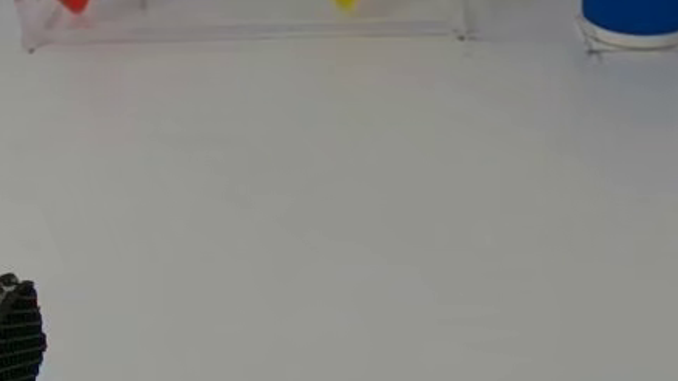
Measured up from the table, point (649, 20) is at 16 millimetres.
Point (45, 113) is 0 millimetres above the table.
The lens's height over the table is 210 millimetres.
